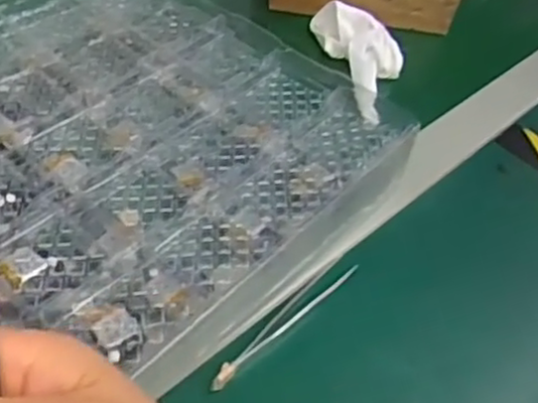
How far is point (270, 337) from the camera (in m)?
0.419
